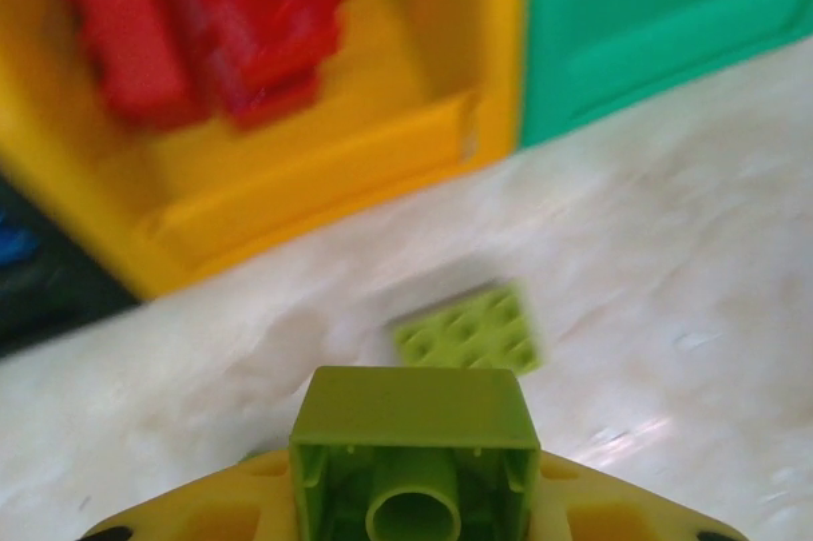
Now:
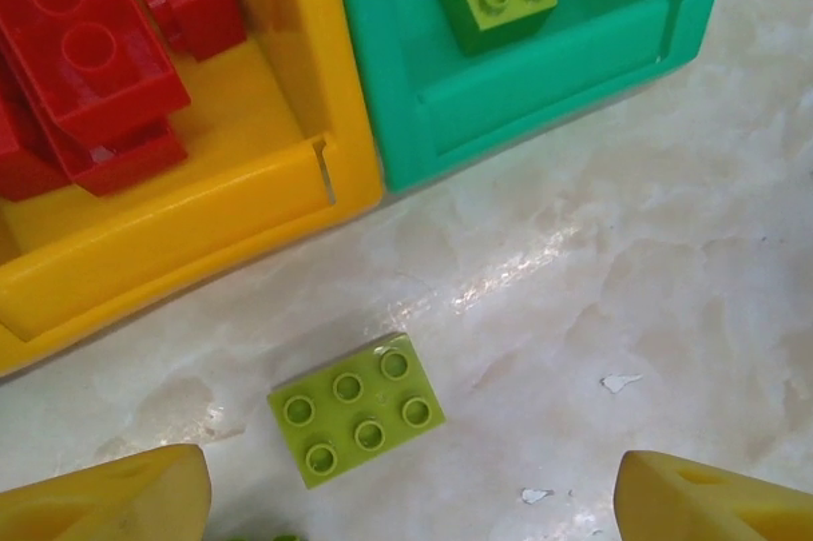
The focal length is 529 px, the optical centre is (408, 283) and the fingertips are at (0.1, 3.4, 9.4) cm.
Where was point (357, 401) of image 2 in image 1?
[469, 340]
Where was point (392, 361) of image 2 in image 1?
[502, 307]
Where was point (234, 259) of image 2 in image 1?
[368, 204]
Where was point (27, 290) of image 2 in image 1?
[206, 224]
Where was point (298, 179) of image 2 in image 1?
[444, 134]
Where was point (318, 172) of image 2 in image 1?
[462, 128]
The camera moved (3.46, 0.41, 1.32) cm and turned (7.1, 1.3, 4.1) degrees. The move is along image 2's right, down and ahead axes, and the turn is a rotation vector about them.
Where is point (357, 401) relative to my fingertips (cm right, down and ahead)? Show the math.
Match in image 1: (469, 340)
Lens distortion: small
Corrected for the turn = (469, 340) rotated by (-7.1, -1.3, -4.1) degrees = (464, 403)
Parallax in x = 464 - 357 = 107 px
Pixels from centre = 464 - 408 = 56 px
Depth = (focal length · move right - pixels from centre · move ahead) / parallax = (529 · 3.46 - 56 · 1.32) / 107 = (1830.34 - 73.92) / 107 = 1756.42 / 107 = 16.4 cm
Right of the camera = (x - centre x) · depth / focal length = (357 - 408) · 16.4 / 529 = -1.6 cm
Down from the camera = (y - centre y) · depth / focal length = (401 - 283) · 16.4 / 529 = 3.7 cm
From the fingertips = (right, down, depth) - fingertips = (-1.6, 3.7, 16.4) - (0.1, 3.4, 9.4) = (-1.7, 0.3, 7.0) cm
Between the fingers? no
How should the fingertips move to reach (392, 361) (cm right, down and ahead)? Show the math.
Match in image 1: (502, 307)
Lens distortion: small
Corrected for the turn = (502, 307) rotated by (-7.1, -1.3, -4.1) degrees = (495, 367)
Parallax in x = 495 - 392 = 103 px
Pixels from centre = 495 - 408 = 87 px
Depth = (focal length · move right - pixels from centre · move ahead) / parallax = (529 · 3.46 - 87 · 1.32) / 103 = (1830.34 - 114.84) / 103 = 1715.5 / 103 = 16.7 cm
Right of the camera = (x - centre x) · depth / focal length = (392 - 408) · 16.7 / 529 = -0.5 cm
Down from the camera = (y - centre y) · depth / focal length = (361 - 283) · 16.7 / 529 = 2.5 cm
From the fingertips = (right, down, depth) - fingertips = (-0.5, 2.5, 16.7) - (0.1, 3.4, 9.4) = (-0.6, -0.9, 7.3) cm
Between the fingers? no
